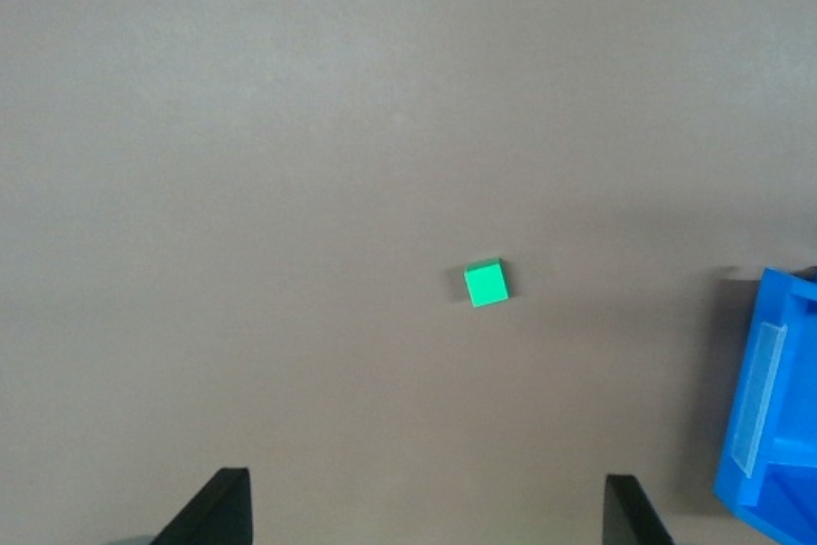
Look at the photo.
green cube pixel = (488, 284)
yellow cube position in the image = no yellow cube in this image
